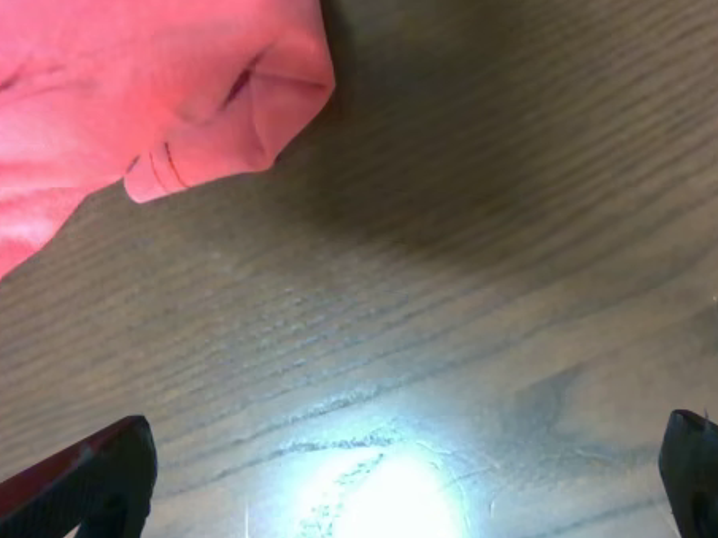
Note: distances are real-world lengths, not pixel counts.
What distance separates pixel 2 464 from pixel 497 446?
18.6 centimetres

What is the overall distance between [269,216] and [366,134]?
0.05 metres

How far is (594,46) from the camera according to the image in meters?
0.18

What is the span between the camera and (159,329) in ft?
0.65

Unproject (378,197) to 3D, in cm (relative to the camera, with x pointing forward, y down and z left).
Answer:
(18.7, -2.6, -0.8)

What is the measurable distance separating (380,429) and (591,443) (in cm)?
7.7

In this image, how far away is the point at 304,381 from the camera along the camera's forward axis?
191 millimetres

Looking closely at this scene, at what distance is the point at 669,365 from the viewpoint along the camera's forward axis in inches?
6.90

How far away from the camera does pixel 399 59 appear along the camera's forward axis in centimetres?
18.5

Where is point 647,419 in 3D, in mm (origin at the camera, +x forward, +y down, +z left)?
(176, 54, -104)

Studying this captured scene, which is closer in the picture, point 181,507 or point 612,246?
point 612,246

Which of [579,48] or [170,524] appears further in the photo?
[170,524]

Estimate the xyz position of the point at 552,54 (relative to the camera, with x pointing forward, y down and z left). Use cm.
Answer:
(17.9, -7.7, -6.9)

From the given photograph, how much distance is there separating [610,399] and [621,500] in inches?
1.47

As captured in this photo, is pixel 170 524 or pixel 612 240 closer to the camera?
pixel 612 240

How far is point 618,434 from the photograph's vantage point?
178mm

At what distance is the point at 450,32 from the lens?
0.600 ft

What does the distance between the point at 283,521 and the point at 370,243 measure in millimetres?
108

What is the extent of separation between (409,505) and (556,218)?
4.63 inches

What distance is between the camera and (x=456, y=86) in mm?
183

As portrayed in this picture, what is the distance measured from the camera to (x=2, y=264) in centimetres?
20.4
